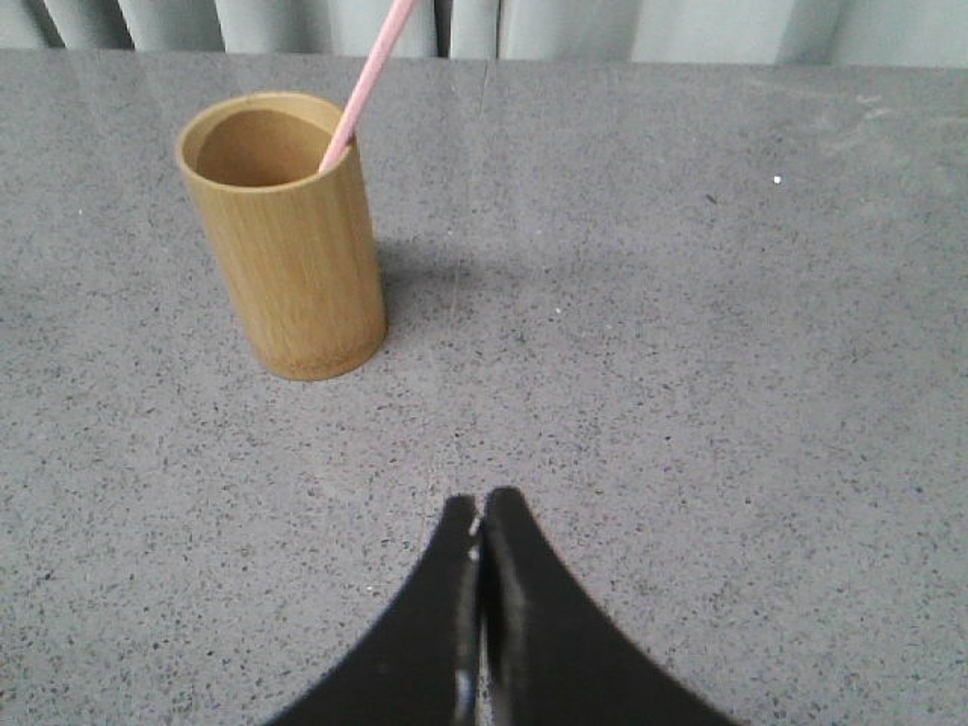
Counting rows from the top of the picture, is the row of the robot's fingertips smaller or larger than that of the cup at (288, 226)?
The row number is larger for the robot's fingertips.
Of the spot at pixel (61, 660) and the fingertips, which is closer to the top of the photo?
The fingertips are closer to the top edge than the spot at pixel (61, 660).
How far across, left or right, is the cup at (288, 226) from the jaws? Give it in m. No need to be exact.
0.09 m to the left or so.
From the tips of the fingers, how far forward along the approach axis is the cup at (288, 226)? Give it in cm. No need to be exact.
Looks like 22 cm.
